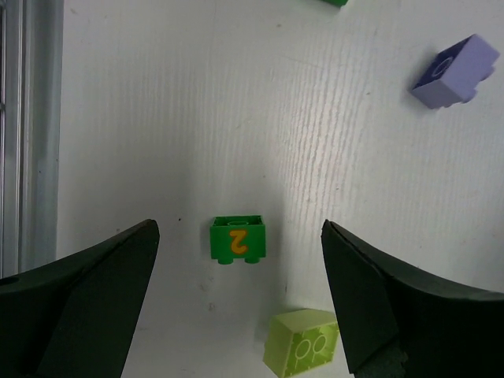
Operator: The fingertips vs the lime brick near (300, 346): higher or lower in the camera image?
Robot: Higher
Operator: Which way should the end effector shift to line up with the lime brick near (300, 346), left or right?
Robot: Right
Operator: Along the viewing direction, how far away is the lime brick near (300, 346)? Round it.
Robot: Approximately 0.19 meters
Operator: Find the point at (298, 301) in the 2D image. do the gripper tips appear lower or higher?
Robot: Higher
